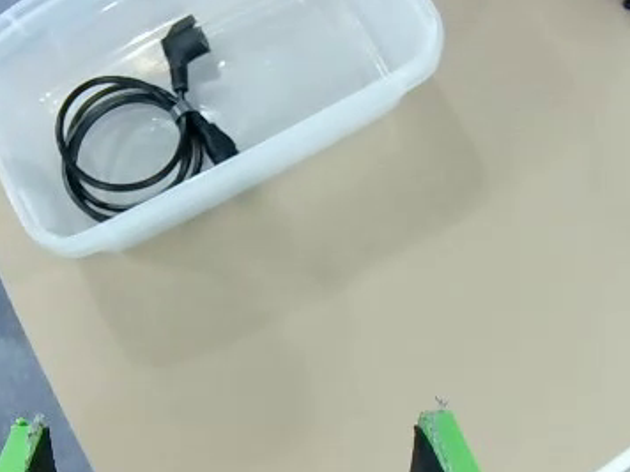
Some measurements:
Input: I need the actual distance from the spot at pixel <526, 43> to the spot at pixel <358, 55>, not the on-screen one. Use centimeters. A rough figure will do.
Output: 16cm
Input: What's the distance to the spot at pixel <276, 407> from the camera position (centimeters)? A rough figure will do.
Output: 50cm
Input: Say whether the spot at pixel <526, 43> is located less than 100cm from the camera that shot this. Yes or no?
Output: yes
